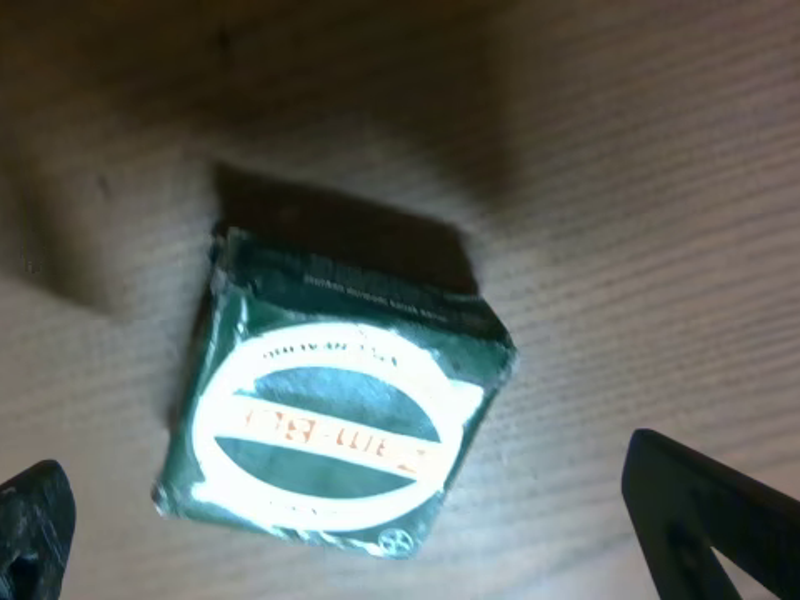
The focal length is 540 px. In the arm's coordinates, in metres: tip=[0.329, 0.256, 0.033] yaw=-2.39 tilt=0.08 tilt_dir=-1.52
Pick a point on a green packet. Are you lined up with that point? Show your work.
Green packet: at (357, 360)
Spot straight below the gripper: (327, 443)
Offset right in the picture ≈ 0.006 m
Offset up in the picture ≈ 0.019 m
Picture right, in the arm's axes = (cos(yaw), sin(yaw)) = (cos(-2.39), sin(-2.39)) = (-0.731, -0.683)
Picture up, in the arm's axes = (-sin(yaw), cos(yaw)) = (0.683, -0.731)
Move = offset right · picture right + offset up · picture up = 0.006 · (-0.731, -0.683) + 0.019 · (0.683, -0.731) = (0.009, -0.018) m
New position = tip + move = (0.329, 0.256) + (0.009, -0.018) = (0.338, 0.238) m
Length of the move = √(0.009² + (-0.018)²) = 0.02012 m
Lined up (within 0.02 m)? 0.02012 ≥ 0.02, so no
